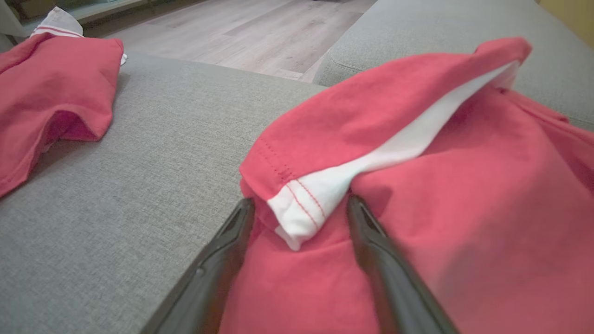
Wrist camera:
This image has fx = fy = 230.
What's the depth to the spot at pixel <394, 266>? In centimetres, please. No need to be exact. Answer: 7
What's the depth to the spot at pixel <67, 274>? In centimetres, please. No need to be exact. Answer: 12
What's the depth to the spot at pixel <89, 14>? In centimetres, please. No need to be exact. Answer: 133
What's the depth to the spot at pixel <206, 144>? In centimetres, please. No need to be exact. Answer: 18
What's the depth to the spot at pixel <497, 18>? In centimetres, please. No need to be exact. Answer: 47
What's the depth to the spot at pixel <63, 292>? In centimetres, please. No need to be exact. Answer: 11
